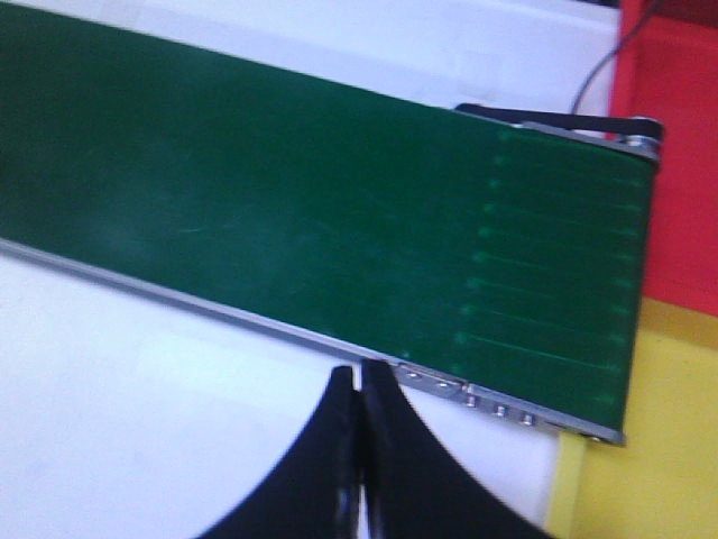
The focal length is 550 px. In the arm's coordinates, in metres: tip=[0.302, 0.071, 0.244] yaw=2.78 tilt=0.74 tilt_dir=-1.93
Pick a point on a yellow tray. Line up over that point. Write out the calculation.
Yellow tray: at (657, 449)
Spot straight below the gripper: (369, 447)
Offset right in the picture ≈ 0.169 m
Offset up in the picture ≈ -0.001 m
Picture right, in the arm's axes = (cos(yaw), sin(yaw)) = (cos(2.78), sin(2.78)) = (-0.935, 0.354)
Picture up, in the arm's axes = (-sin(yaw), cos(yaw)) = (-0.354, -0.935)
Move = offset right × picture right + offset up × picture up = 0.169 × (-0.935, 0.354) + (-0.001) × (-0.354, -0.935) = (-0.158, 0.061) m
Target = tip + move = (0.302, 0.071) + (-0.158, 0.061) = (0.144, 0.132) m
Length of the move = √((-0.158)² + 0.061²) = 0.169 m
Already lined up (within 0.02 m)? 0.169 ≥ 0.02, so no
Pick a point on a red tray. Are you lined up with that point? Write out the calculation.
Red tray: at (678, 157)
Spot straight below the gripper: (369, 447)
Offset right in the picture ≈ 0.218 m
Offset up in the picture ≈ 0.188 m
Picture right, in the arm's axes = (cos(yaw), sin(yaw)) = (cos(2.78), sin(2.78)) = (-0.935, 0.354)
Picture up, in the arm's axes = (-sin(yaw), cos(yaw)) = (-0.354, -0.935)
Move = offset right × picture right + offset up × picture up = 0.218 × (-0.935, 0.354) + 0.188 × (-0.354, -0.935) = (-0.270, -0.099) m
Target = tip + move = (0.302, 0.071) + (-0.270, -0.099) = (0.032, -0.028) m
Length of the move = √((-0.270)² + (-0.099)²) = 0.288 m
Lined up (within 0.02 m)? 0.288 ≥ 0.02, so no
